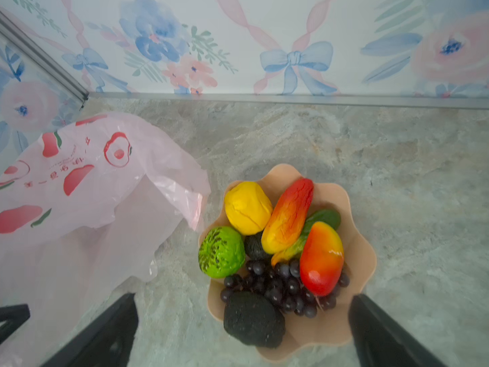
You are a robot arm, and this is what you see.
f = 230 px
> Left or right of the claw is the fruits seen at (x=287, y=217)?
Right
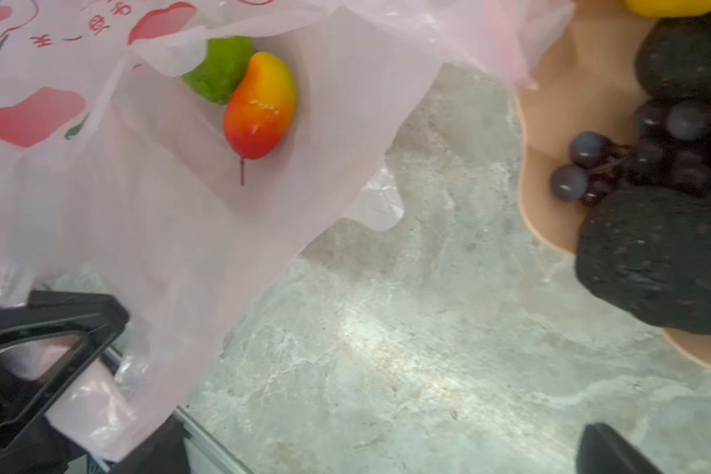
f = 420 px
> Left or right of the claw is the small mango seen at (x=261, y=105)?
Left
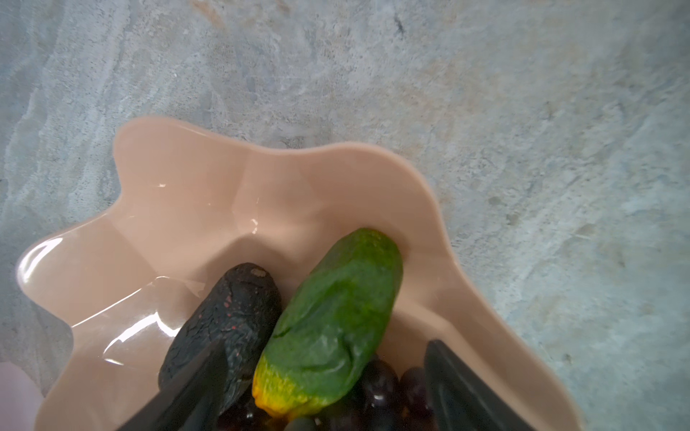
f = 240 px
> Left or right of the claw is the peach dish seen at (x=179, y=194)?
Left
